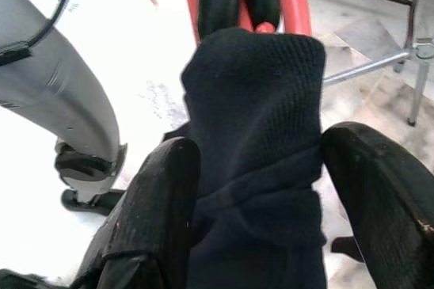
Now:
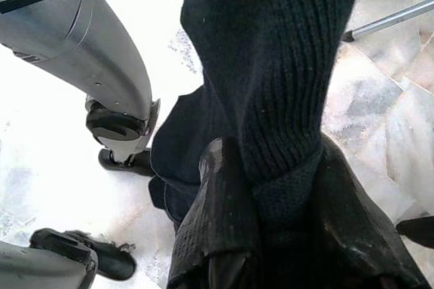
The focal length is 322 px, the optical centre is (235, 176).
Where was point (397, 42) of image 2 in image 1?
[342, 97]
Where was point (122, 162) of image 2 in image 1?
[86, 203]
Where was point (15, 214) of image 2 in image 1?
out of view
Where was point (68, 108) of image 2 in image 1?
[32, 150]
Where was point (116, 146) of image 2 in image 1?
[82, 187]
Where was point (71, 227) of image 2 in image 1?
[28, 272]
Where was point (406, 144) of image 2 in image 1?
hidden
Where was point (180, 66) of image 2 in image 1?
[148, 112]
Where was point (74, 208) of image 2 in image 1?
[32, 250]
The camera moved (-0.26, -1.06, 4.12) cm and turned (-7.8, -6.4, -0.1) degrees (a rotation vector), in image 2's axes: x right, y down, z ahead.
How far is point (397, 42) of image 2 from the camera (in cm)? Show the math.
Match in image 1: (342, 97)
Lens distortion: small
Without the rotation = (342, 97) rotated by (7.8, 6.4, 0.1) degrees = (390, 44)
Shift in x = 390 - 397 = -7 px, too small to triangulate
Depth by eye ≈ 91.1 cm
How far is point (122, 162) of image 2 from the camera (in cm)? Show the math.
Match in image 1: (86, 203)
Lens distortion: small
Without the rotation = (86, 203) rotated by (7.8, 6.4, 0.1) degrees = (128, 159)
Shift in x = 128 - 122 = 6 px, too small to triangulate
Depth by eye ≈ 70.8 cm
